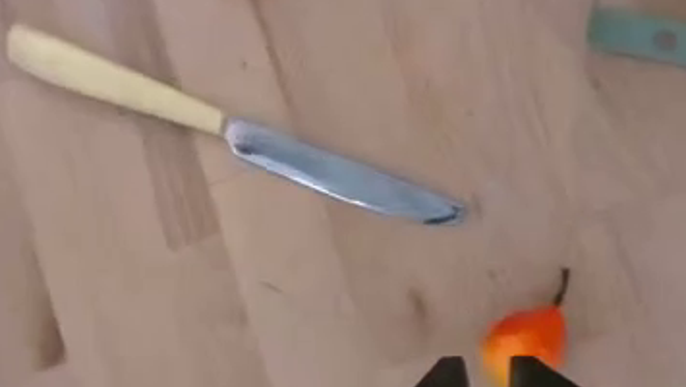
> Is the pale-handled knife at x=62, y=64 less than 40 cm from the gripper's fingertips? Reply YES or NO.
YES
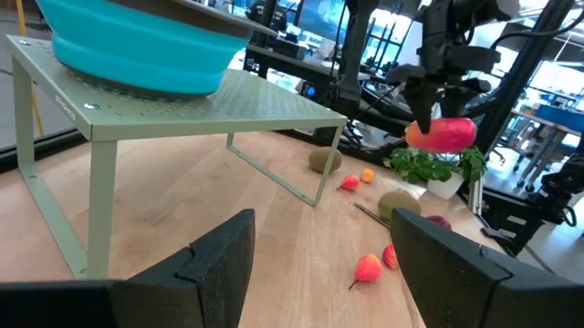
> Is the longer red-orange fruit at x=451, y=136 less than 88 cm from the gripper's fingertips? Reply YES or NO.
YES
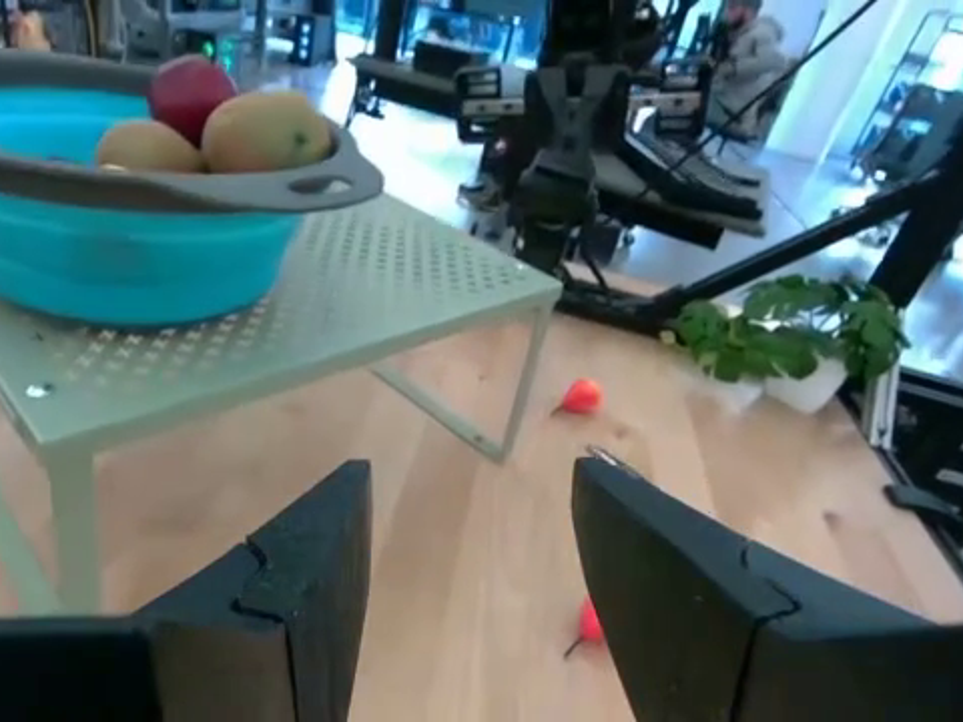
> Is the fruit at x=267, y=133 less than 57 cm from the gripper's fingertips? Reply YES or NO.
YES
